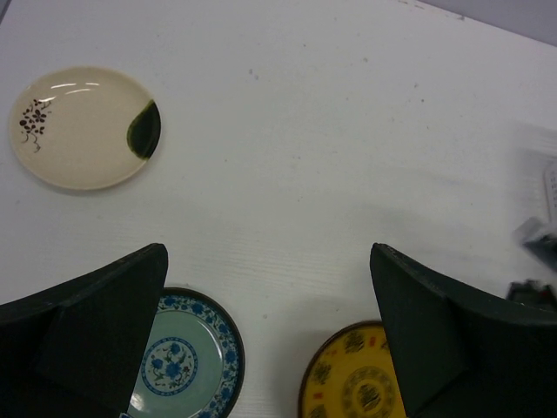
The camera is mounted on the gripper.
Find which of the point at (373, 327) and the point at (241, 70) lies farther from the camera. Answer in a sentence. I think the point at (241, 70).
What's the range from the camera to the point at (50, 37)? [cm] Answer in a sentence. The camera is 39.9 centimeters from the point at (50, 37).
Distance of the point at (156, 343) relative to the point at (489, 242)? [cm] Answer in a sentence. It comes to 45.1 centimeters.
Give the depth of the point at (489, 242) relative to the camera. [cm] Answer in a sentence. The camera is 47.6 centimeters from the point at (489, 242).
Which of these two is further from the camera: the point at (96, 232), the point at (150, 62)? Tell me briefly. Probably the point at (150, 62).
Estimate the true distance between the point at (96, 232) and the point at (373, 327). [cm] Tell me briefly. Roughly 31.8 centimeters in a straight line.
Find the distance between the point at (156, 343) and the camera. [cm] Tell me briefly. Estimated at 33.3 centimeters.
Judging from the image, how far is the point at (150, 62) from the point at (241, 70)? [cm] Tell me briefly. Straight line: 11.5 centimeters.
